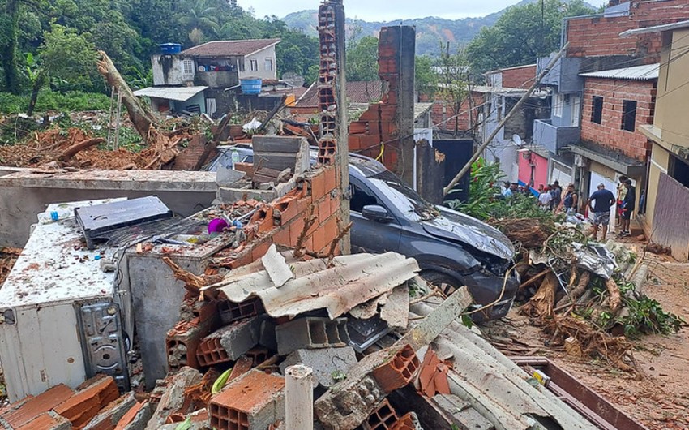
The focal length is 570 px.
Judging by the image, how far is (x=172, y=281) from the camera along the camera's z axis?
3.98 metres

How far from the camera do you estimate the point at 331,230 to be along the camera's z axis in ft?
20.1

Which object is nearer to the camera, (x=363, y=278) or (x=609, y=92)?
(x=363, y=278)

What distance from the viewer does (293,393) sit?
2.04 meters

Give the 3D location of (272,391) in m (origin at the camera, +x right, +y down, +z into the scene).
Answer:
(-0.35, 0.85, 2.76)

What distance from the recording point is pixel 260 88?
36469mm

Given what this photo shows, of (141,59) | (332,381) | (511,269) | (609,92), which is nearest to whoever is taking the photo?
(332,381)

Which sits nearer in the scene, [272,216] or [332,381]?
[332,381]

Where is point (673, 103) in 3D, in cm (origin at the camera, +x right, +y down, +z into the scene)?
(816, -277, 1424)

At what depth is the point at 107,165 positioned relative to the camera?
826 centimetres

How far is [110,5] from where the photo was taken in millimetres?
42531

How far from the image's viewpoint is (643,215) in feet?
54.4

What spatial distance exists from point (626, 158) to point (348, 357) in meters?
18.2

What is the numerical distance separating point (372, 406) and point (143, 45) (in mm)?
45760

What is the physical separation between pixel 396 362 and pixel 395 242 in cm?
423

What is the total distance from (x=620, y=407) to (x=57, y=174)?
6681mm

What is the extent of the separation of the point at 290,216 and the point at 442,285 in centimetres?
277

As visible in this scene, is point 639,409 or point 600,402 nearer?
point 600,402

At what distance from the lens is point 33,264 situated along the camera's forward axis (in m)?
4.37

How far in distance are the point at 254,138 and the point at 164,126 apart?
759 centimetres

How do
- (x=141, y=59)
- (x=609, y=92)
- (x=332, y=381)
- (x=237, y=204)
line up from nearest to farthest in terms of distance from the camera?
(x=332, y=381) < (x=237, y=204) < (x=609, y=92) < (x=141, y=59)

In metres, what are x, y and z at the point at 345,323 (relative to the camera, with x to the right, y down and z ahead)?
(0.01, 0.67, 3.55)

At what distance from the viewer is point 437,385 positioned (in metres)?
3.26
